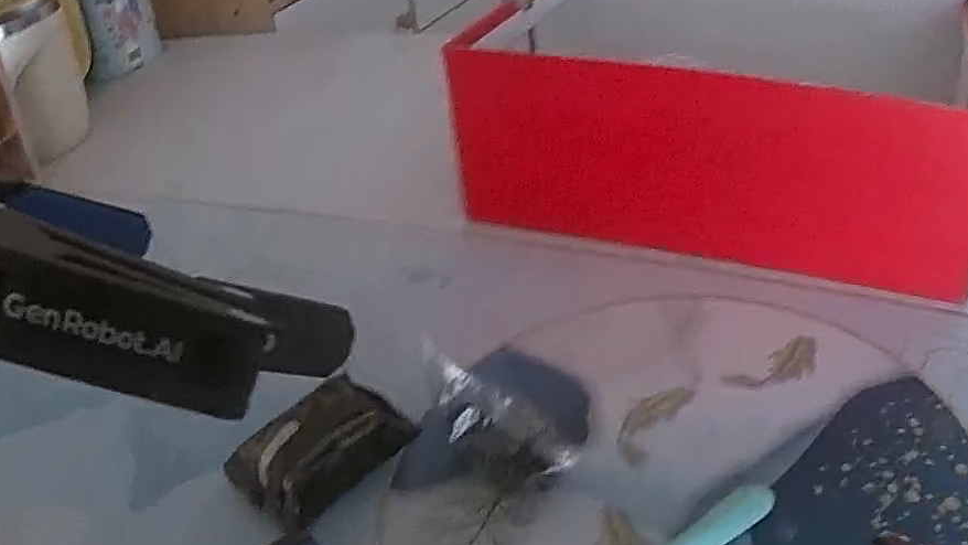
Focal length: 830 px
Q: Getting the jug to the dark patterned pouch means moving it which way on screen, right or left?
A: right
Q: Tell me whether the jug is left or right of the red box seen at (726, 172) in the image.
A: left
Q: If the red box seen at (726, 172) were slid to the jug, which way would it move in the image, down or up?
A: up
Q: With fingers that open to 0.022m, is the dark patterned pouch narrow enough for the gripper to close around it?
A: nope
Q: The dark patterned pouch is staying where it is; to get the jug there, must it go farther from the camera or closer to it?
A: closer
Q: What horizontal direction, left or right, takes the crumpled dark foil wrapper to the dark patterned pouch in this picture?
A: left
